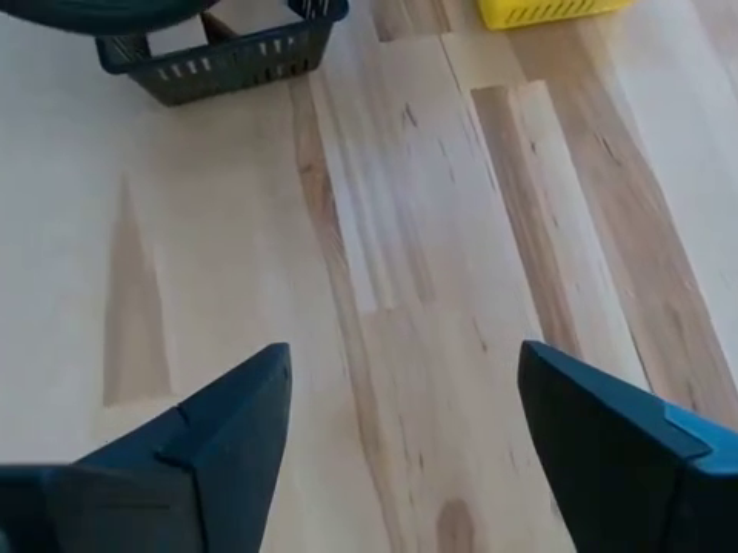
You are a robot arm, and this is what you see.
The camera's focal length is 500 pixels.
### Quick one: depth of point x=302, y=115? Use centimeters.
about 27.5 cm

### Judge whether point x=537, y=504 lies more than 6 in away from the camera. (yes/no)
yes

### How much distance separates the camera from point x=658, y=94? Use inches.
about 11.4 in

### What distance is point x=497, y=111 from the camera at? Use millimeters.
about 282 mm

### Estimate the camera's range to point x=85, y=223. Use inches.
about 10.0 in

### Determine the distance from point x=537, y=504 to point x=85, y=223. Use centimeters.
about 26.2 cm

